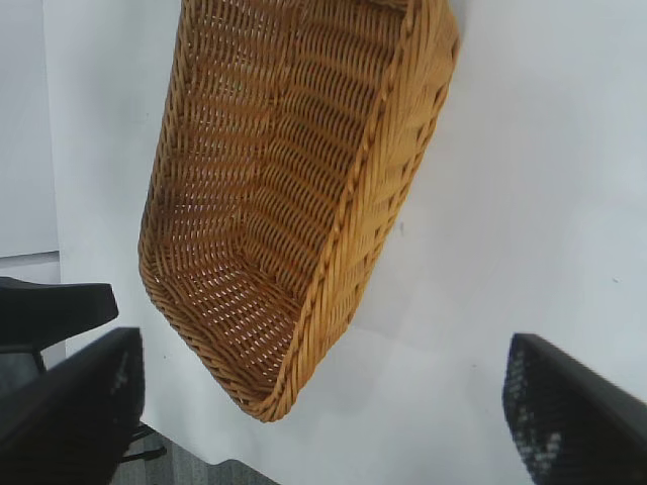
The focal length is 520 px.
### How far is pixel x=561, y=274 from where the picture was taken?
26.6 centimeters

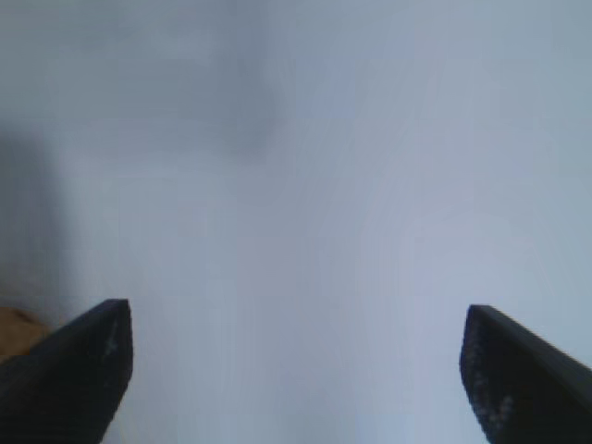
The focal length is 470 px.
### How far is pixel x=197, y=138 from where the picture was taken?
30.4 centimeters

